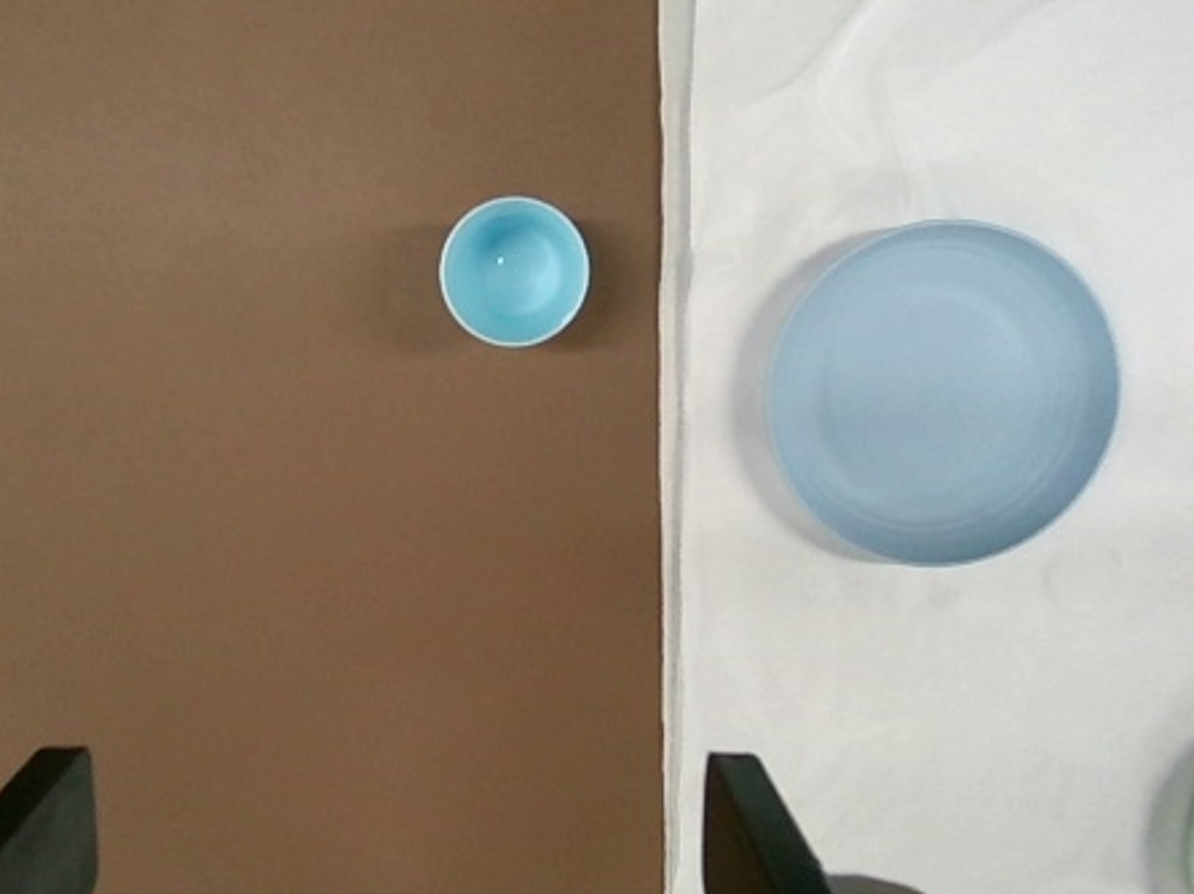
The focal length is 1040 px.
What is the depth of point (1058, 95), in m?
0.58
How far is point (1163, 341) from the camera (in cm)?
59.6
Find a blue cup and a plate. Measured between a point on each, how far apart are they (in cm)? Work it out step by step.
Blue cup: at (512, 274), depth ≈ 60.3 cm
Plate: at (946, 381), depth ≈ 60.0 cm
Difference across the image ≈ 26.0 cm
Depth difference = 60.3 - 60.0 = 0.3 cm
Distance = √(difference across the image² + depth difference²) = √(26.0² + 0.3²) = 26.0 cm
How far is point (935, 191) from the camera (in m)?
0.59
